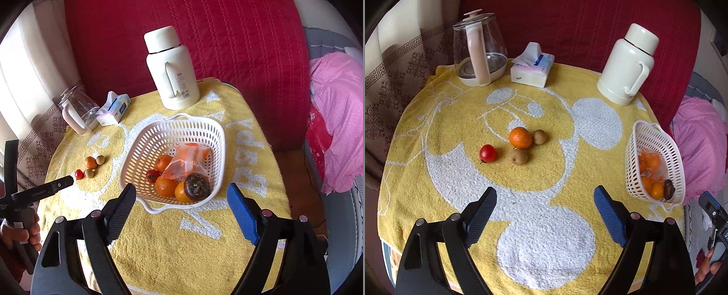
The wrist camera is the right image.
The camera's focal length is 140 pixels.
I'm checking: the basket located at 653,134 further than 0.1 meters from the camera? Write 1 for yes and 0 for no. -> 1
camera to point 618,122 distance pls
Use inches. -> I'd say 12.1 inches.
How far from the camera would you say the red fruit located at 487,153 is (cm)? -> About 20.8 centimeters from the camera.
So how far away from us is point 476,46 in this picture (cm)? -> Looks like 18.2 centimeters.
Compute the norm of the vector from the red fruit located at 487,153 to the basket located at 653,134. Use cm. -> 33.4 centimeters or so.
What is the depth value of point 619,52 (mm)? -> Around 249 millimeters.
